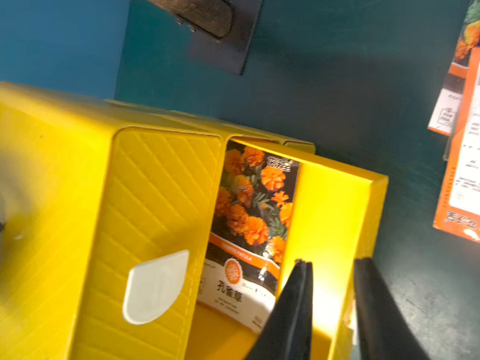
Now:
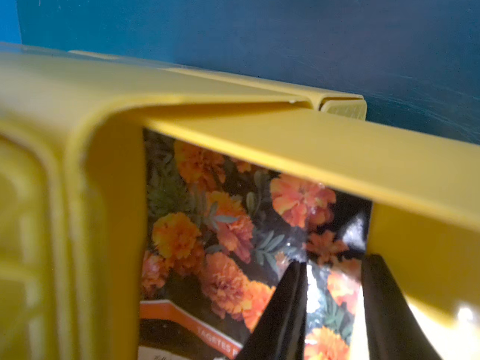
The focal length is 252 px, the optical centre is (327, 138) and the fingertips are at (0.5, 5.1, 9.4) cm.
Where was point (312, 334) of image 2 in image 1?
[272, 239]
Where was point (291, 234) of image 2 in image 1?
[267, 193]
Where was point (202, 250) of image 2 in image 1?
[229, 203]
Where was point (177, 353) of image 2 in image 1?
[210, 259]
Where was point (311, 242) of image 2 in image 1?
[275, 196]
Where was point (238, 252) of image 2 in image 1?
[245, 202]
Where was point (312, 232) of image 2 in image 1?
[275, 192]
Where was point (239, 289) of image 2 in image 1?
[244, 220]
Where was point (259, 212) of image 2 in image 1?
[256, 183]
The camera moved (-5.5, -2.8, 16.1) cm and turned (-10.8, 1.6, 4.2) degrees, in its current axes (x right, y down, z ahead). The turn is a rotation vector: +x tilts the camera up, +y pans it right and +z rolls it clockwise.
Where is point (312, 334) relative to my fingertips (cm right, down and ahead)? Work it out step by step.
In image 1: (272, 239)
Lens distortion: small
With the camera's turn undone = (272, 239) rotated by (10.8, -1.6, -4.2) degrees = (273, 191)
Parallax in y = 191 − 334 = -143 px
Pixels from centre = 191 − 138 = 53 px
Depth = (focal length × move down − pixels from centre × move ahead) / parallax = (252 × (-2.8) − 53 × 16.1) / (-143) = (-705.6 − 853.3) / (-143) = -1558.9 / (-143) = 10.9 cm
Right of the camera ≈ -0.7 cm
Down from the camera ≈ 7.9 cm
Offset = (right, down, depth) − fingertips = (-0.7, 7.9, 10.9) − (0.5, 5.1, 9.4) = (-1.2, 2.8, 1.5) cm
Would closing now pinch that exact spot? no
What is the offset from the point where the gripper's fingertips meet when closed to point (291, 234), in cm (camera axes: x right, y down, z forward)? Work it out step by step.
In image 1: (267, 193)
Lens distortion: small
With the camera's turn undone = (267, 193) rotated by (10.8, -1.6, -4.2) degrees = (263, 149)
Parallax in y = 149 − 234 = -85 px
Pixels from centre = 149 − 138 = 11 px
Depth = (focal length × move down − pixels from centre × move ahead) / parallax = (252 × (-2.8) − 11 × 16.1) / (-85) = (-705.6 − 177.1) / (-85) = -882.7 / (-85) = 10.4 cm
Right of the camera ≈ -1.5 cm
Down from the camera ≈ 3.7 cm
Offset = (right, down, depth) − fingertips = (-1.5, 3.7, 10.4) − (0.5, 5.1, 9.4) = (-2.0, -1.4, 1.0) cm
Would closing now pinch that exact spot? maybe
